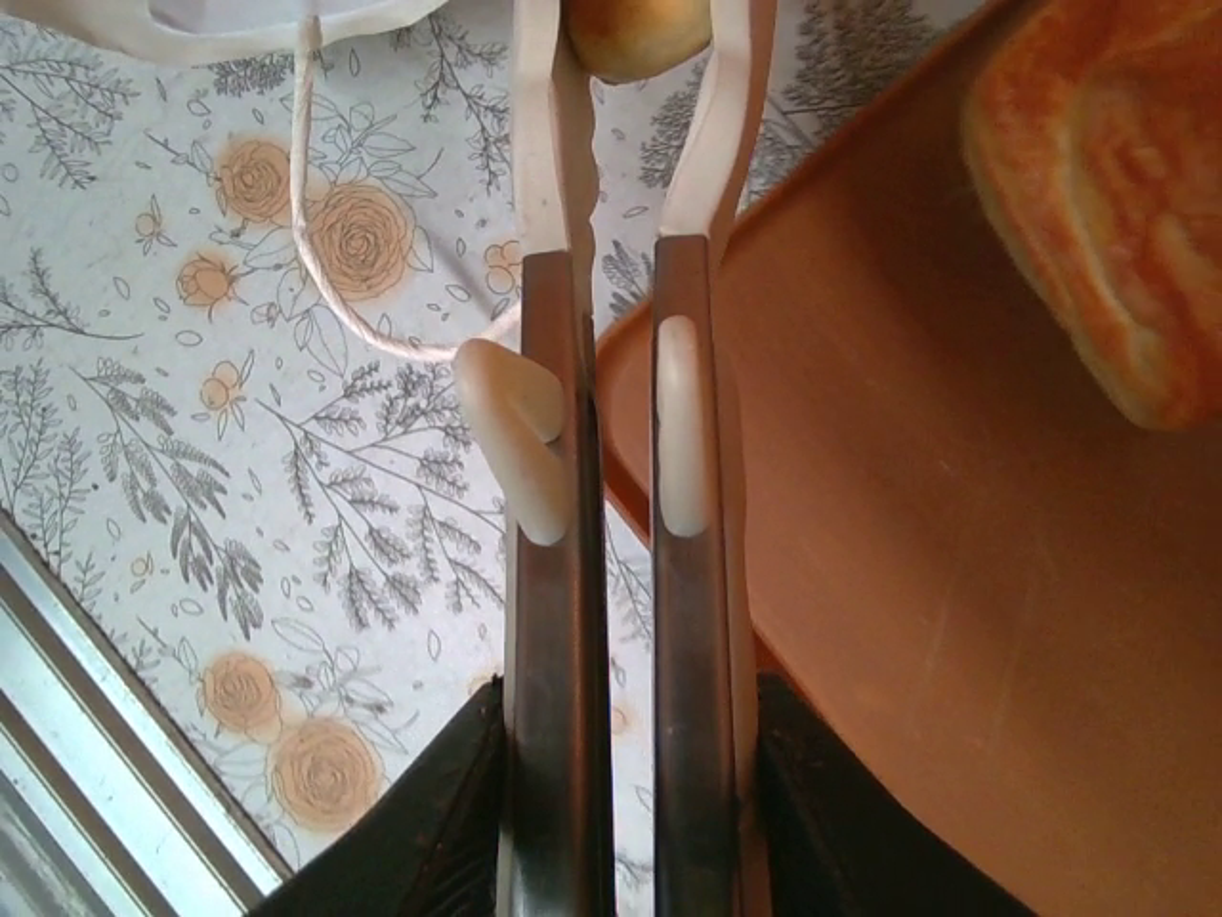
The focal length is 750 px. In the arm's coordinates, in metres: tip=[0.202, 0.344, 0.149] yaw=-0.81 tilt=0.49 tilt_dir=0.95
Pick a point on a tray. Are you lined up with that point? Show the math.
Tray: pixel (986, 574)
Where the gripper would land: (629, 714)
Gap right in the image ≈ 0.094 m
Gap up in the image ≈ -0.001 m
Image right, in the arm's axes = (cos(yaw), sin(yaw)) = (cos(-0.81), sin(-0.81)) = (0.689, -0.724)
Image up, in the arm's axes = (-sin(yaw), cos(yaw)) = (0.724, 0.689)
Move = gap right * image right + gap up * image up = 0.094 * (0.689, -0.724) + (-0.001) * (0.724, 0.689) = (0.064, -0.069) m
Target = tip + move = (0.202, 0.344) + (0.064, -0.069) = (0.266, 0.275) m
Length of the move = sqrt(0.064^2 + (-0.069)^2) = 0.094 m
Lined up (within 0.02 m)? 0.094 >= 0.02, so no
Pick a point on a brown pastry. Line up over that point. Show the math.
Brown pastry: pixel (1093, 119)
Where the gripper would land: (629, 714)
Gap right in the image ≈ 0.109 m
Gap up in the image ≈ 0.117 m
Image right, in the arm's axes = (cos(yaw), sin(yaw)) = (cos(-0.81), sin(-0.81)) = (0.689, -0.724)
Image up, in the arm's axes = (-sin(yaw), cos(yaw)) = (0.724, 0.689)
Move = gap right * image right + gap up * image up = 0.109 * (0.689, -0.724) + 0.117 * (0.724, 0.689) = (0.160, 0.002) m
Target = tip + move = (0.202, 0.344) + (0.160, 0.002) = (0.362, 0.346) m
Length of the move = sqrt(0.160^2 + 0.002^2) = 0.160 m
Lined up to begin with (within 0.02 m)? 0.160 >= 0.02, so no
